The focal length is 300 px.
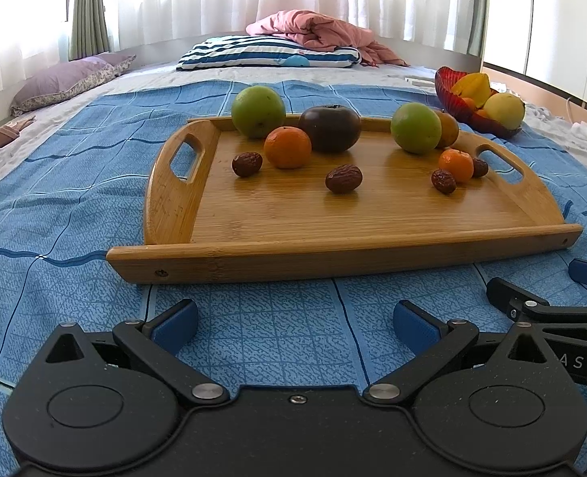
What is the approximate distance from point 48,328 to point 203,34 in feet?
5.454

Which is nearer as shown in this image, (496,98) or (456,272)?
(456,272)

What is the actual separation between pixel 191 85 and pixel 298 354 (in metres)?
0.585

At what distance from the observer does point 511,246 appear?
0.587 ft

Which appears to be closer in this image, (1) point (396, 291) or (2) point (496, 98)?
(1) point (396, 291)

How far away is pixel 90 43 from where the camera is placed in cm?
103.6

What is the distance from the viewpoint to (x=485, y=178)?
0.283 metres

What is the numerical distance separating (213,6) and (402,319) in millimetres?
1723

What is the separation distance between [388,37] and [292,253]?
5.778 feet

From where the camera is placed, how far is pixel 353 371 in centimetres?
12.6

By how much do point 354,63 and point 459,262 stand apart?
3.587 ft

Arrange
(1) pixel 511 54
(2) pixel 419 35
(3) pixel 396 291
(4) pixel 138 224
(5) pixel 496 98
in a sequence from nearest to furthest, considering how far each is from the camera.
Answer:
(3) pixel 396 291, (4) pixel 138 224, (5) pixel 496 98, (1) pixel 511 54, (2) pixel 419 35

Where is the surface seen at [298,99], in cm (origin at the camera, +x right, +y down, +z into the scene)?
(0.8, -24.4, 49.0)

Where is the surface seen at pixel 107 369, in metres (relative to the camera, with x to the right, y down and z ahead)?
(-0.048, 0.034, 0.061)

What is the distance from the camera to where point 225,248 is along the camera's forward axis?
0.153 metres

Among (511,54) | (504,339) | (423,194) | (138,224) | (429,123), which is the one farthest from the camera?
(511,54)

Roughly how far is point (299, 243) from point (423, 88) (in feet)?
2.987

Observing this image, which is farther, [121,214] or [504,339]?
[121,214]

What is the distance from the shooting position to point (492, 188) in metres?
0.265

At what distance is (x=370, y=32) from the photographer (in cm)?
121.5

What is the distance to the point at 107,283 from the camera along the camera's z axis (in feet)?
0.509

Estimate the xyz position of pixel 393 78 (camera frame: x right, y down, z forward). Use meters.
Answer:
(0.345, -0.550, 0.895)

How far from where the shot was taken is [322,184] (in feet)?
0.819
